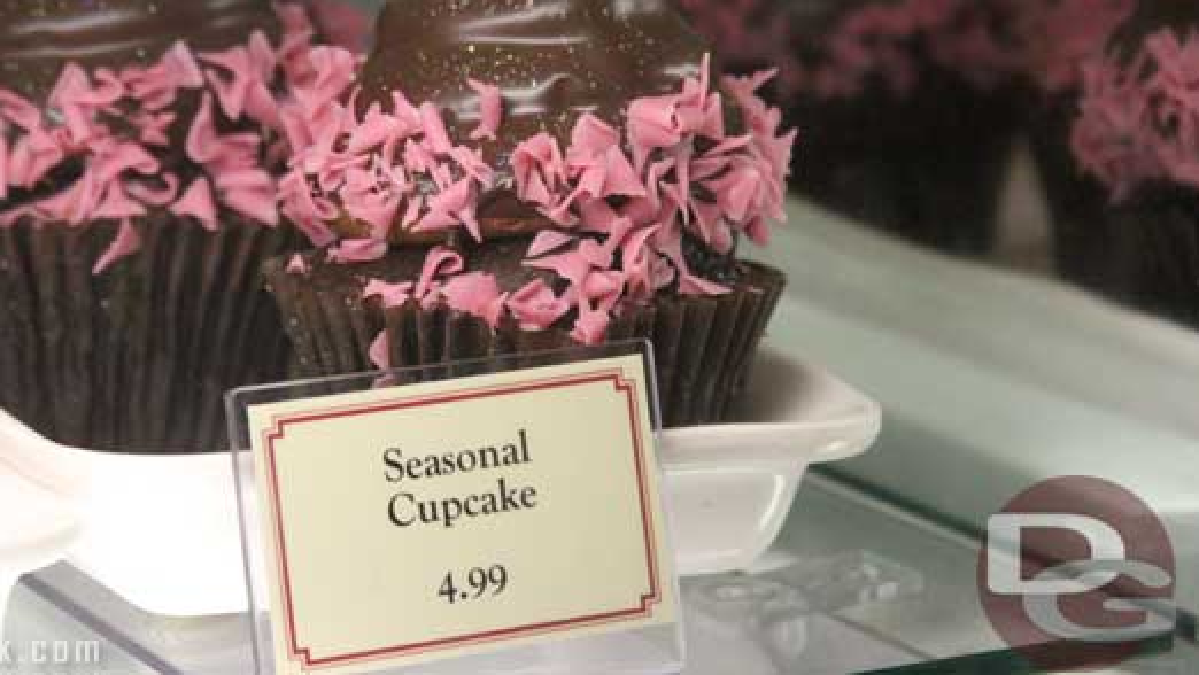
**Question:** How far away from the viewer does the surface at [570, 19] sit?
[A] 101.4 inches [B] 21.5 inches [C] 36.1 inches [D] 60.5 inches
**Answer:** [B]

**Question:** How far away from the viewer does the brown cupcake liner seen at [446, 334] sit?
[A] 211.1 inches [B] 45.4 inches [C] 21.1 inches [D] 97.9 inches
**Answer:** [C]

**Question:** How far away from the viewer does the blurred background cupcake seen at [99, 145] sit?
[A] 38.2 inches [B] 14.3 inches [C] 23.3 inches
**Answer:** [C]

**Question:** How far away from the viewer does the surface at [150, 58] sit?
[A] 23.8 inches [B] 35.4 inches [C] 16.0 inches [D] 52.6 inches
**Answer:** [A]

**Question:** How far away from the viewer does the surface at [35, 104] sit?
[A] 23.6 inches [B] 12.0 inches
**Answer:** [A]

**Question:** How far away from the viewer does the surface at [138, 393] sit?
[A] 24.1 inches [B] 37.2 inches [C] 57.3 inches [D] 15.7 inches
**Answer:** [A]

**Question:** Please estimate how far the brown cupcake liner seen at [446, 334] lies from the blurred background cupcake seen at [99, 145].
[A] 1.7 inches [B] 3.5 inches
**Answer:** [B]

